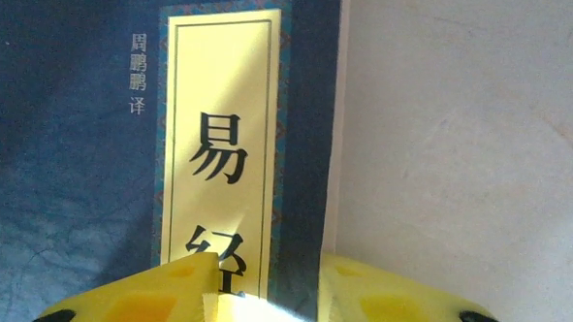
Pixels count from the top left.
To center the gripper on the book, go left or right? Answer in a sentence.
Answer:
It's left for the book.
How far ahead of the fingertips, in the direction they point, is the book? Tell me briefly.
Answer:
0.017 meters forward.
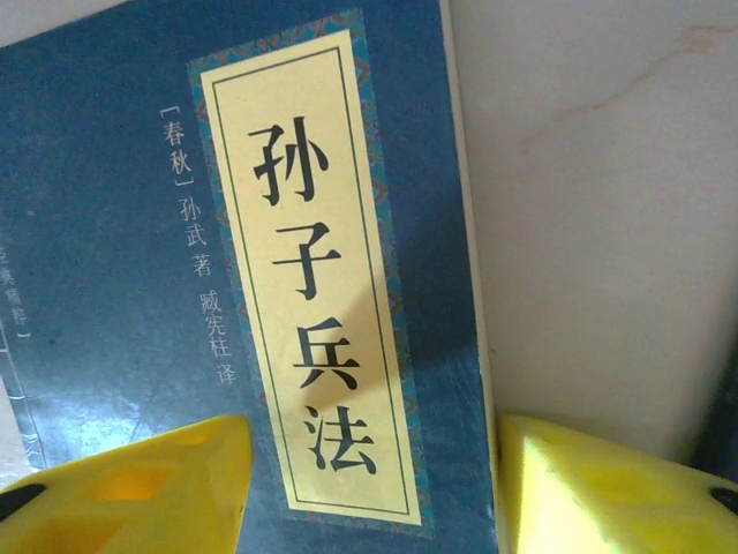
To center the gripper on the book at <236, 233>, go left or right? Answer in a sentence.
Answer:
It's left for the book at <236, 233>.
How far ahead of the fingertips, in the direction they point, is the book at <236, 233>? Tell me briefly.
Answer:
0.016 meters forward.
